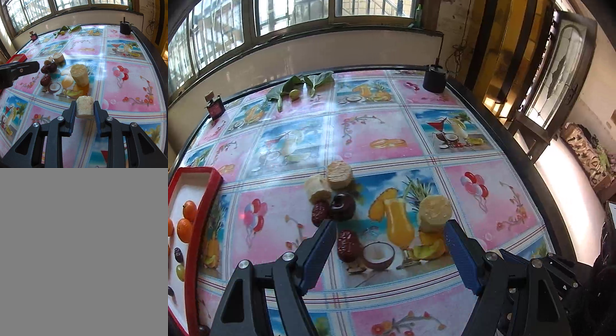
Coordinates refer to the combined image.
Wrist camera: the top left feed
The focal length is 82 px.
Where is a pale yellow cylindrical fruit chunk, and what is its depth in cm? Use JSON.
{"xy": [85, 108], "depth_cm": 10.5}
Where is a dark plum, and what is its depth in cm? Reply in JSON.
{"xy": [53, 67], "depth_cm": 18.4}
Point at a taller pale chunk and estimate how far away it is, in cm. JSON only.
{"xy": [80, 75], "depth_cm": 13.4}
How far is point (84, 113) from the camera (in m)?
0.101
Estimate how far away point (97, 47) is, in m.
0.238
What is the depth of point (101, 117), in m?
0.080
